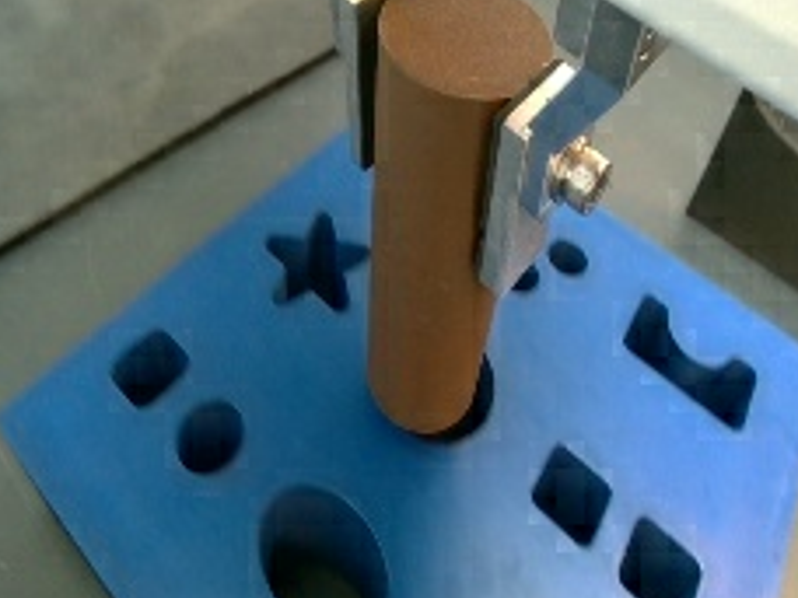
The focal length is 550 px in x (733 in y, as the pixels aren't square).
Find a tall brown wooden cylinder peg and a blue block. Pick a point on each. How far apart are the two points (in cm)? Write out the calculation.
Tall brown wooden cylinder peg: at (449, 204), depth ≈ 13.1 cm
Blue block: at (757, 501), depth ≈ 19.6 cm
Gap in the image plane ≈ 13.7 cm
Depth gap = 19.6 − 13.1 = 6.5 cm
Total distance = √(gap in the image plane² + depth gap²) = √(13.7² + 6.5²) = 15.2 cm
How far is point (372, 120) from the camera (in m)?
0.146
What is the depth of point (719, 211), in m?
0.346
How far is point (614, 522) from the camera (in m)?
0.186
